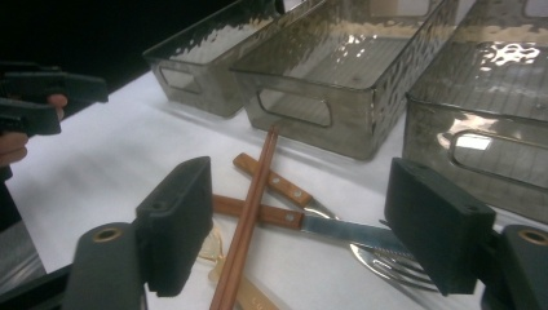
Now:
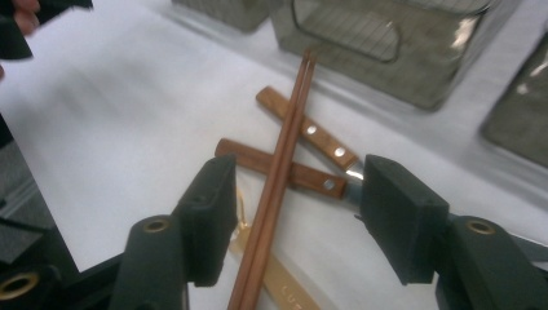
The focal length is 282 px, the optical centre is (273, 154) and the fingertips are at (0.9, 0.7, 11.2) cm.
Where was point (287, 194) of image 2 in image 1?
[256, 230]
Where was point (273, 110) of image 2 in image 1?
[246, 169]
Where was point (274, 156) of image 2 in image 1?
[246, 201]
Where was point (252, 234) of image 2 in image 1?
[227, 261]
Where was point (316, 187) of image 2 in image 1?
[280, 221]
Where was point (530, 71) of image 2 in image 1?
[410, 123]
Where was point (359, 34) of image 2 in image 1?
[306, 111]
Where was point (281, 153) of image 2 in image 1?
[251, 197]
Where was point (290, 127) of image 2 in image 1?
[258, 178]
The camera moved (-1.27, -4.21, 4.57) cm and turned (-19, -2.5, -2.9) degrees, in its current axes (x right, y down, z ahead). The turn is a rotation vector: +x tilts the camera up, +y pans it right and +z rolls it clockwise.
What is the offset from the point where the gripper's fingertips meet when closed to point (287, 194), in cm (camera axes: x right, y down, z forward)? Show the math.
Match in image 1: (256, 230)
Lens distortion: small
Corrected for the turn = (256, 230) rotated by (19, 2.5, 2.9) degrees = (267, 134)
Shift in y = 134 - 194 = -60 px
Pixels from centre = 134 - 154 = -20 px
Depth = (focal length * move down - pixels from centre * move ahead) / shift = (282 * (-4.21) - (-20) * 4.57) / (-60) = (-1187.22 - (-91.4)) / (-60) = -1095.82 / (-60) = 18.3 cm
Right of the camera = (x - centre x) * depth / focal length = (287 - 273) * 18.3 / 282 = 0.9 cm
Down from the camera = (y - centre y) * depth / focal length = (194 - 154) * 18.3 / 282 = 2.6 cm
Offset = (right, down, depth) - fingertips = (0.9, 2.6, 18.3) - (0.9, 0.7, 11.2) = (0.0, 1.9, 7.1) cm
Between the fingers? no
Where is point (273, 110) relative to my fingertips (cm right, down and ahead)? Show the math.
Match in image 1: (246, 169)
Lens distortion: small
Corrected for the turn = (246, 169) rotated by (19, 2.5, 2.9) degrees = (259, 72)
Shift in y = 72 - 110 = -38 px
Pixels from centre = 72 - 154 = -82 px
Depth = (focal length * move down - pixels from centre * move ahead) / shift = (282 * (-4.21) - (-82) * 4.57) / (-38) = (-1187.22 - (-374.74)) / (-38) = -812.48 / (-38) = 21.4 cm
Right of the camera = (x - centre x) * depth / focal length = (273 - 273) * 21.4 / 282 = 0.0 cm
Down from the camera = (y - centre y) * depth / focal length = (110 - 154) * 21.4 / 282 = -3.3 cm
Offset = (right, down, depth) - fingertips = (0.0, -3.3, 21.4) - (0.9, 0.7, 11.2) = (-0.9, -4.0, 10.2) cm
Between the fingers? no
